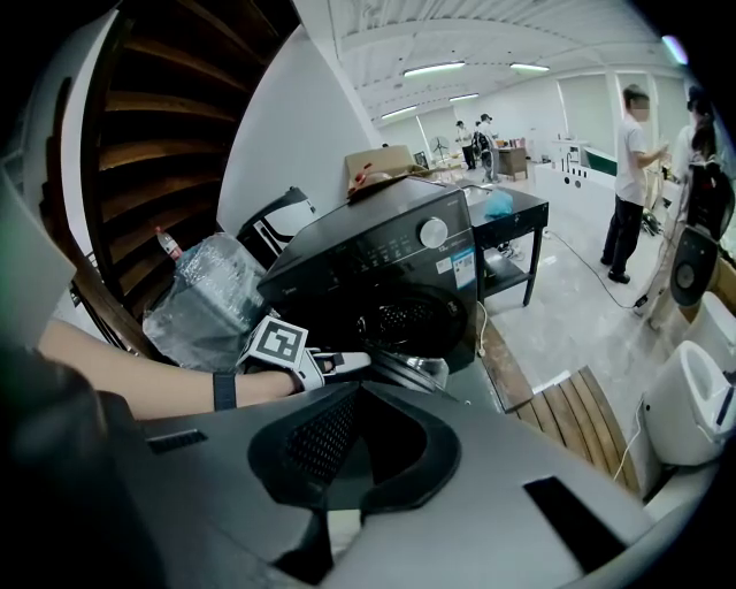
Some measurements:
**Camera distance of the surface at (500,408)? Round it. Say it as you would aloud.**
Fifty-eight centimetres.

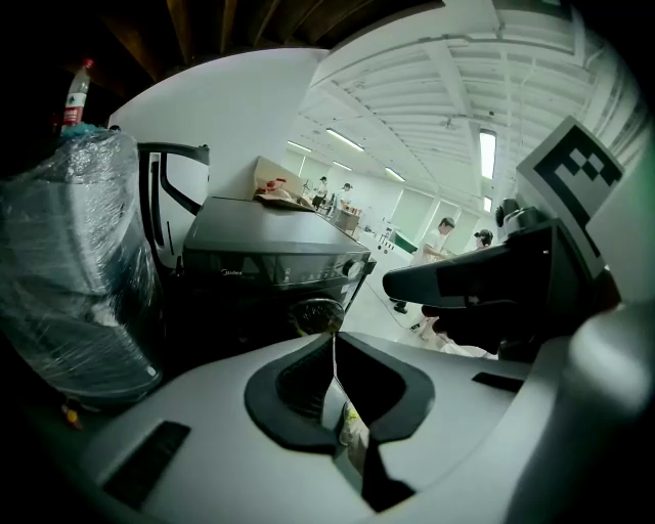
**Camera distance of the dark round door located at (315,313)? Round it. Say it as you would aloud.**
Forty-nine centimetres.

